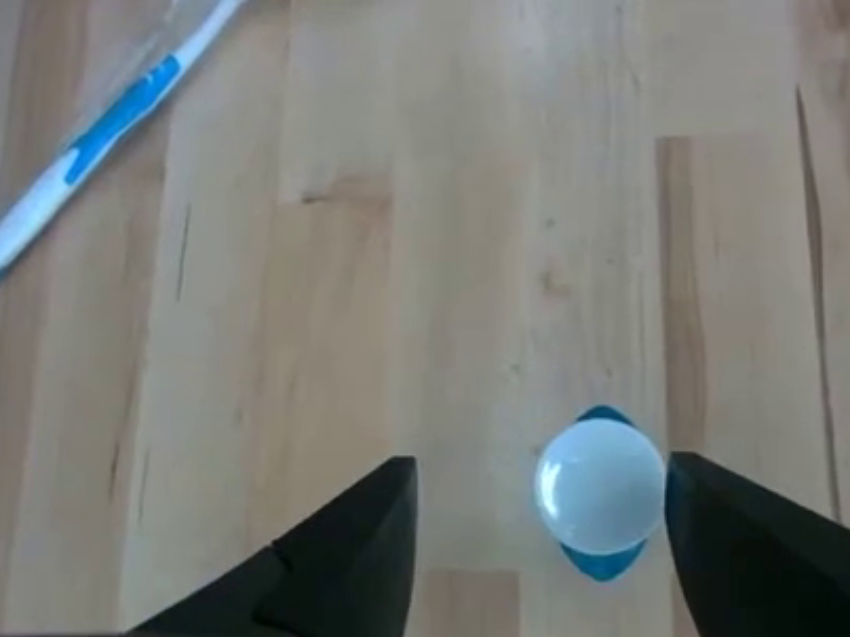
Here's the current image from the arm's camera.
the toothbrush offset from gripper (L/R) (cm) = 14 to the left
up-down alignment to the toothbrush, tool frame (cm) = 6 up
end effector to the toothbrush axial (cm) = 18
